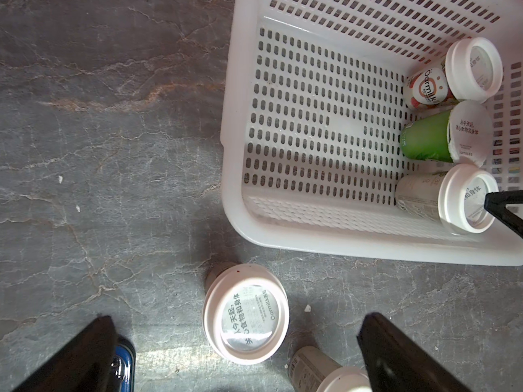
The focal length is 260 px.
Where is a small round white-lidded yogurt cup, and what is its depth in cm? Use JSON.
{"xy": [247, 306], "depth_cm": 21.3}
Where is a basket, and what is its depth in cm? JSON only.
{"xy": [341, 21], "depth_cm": 30.0}
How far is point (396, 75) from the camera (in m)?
0.353
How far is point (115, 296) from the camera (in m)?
0.243
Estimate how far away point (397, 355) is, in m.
0.075
